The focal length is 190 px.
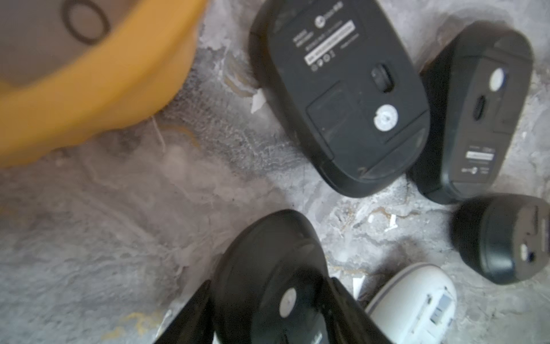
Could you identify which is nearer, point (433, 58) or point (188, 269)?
point (188, 269)

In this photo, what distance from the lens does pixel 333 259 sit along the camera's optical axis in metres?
0.12

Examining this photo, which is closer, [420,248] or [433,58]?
[433,58]

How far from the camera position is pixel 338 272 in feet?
0.41

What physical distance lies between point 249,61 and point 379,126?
2.53 inches

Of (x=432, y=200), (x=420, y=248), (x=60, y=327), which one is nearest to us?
(x=60, y=327)

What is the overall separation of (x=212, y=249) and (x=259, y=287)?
0.122 ft

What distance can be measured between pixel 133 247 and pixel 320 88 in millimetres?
104

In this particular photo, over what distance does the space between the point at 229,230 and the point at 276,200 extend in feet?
0.09

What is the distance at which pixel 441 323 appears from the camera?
12.5cm

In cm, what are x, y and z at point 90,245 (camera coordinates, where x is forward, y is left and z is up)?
(8.3, 7.7, -2.8)

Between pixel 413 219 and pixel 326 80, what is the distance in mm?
122

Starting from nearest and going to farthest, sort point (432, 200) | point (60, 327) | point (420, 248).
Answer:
point (60, 327) → point (432, 200) → point (420, 248)

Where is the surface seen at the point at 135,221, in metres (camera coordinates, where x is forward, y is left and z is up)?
(0.087, 0.061, -0.019)

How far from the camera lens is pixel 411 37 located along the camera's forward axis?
11.6cm

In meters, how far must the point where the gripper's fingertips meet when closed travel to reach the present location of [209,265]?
0.03

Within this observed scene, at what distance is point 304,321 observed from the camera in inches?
3.32

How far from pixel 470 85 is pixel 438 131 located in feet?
0.07

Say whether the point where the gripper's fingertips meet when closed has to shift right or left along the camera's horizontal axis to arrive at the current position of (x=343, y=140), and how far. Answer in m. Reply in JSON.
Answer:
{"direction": "right", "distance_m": 0.029}

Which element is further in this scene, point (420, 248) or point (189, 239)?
point (420, 248)

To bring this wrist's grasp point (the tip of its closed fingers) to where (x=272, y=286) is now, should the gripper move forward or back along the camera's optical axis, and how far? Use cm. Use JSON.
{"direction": "back", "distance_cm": 2.2}

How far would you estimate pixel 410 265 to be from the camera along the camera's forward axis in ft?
0.43

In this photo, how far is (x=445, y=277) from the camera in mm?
128

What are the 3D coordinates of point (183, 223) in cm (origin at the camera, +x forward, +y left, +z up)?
(9.3, 4.2, -2.2)

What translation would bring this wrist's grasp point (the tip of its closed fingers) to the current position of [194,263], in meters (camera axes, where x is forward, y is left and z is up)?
(0.002, 0.039, 0.009)

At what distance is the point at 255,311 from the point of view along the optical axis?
7.1 cm

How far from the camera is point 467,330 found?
0.18 m
